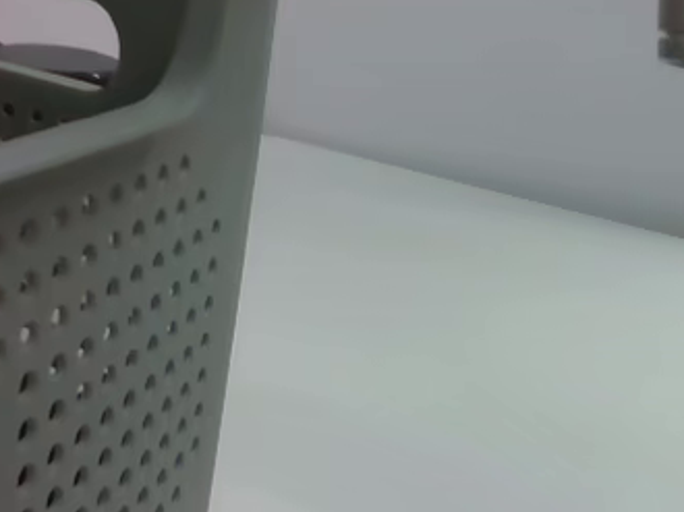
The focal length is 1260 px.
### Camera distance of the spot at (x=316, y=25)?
Approximately 0.863 meters.

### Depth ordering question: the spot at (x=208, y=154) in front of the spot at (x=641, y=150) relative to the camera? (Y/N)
Y

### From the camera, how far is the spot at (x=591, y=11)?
The depth is 0.805 meters.

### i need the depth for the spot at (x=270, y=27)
I'd estimate 0.323 meters.

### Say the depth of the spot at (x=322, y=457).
I'd estimate 0.458 meters.

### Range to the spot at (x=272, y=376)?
It's roughly 0.518 meters from the lens.

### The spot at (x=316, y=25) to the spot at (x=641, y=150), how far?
It comes to 0.231 meters.

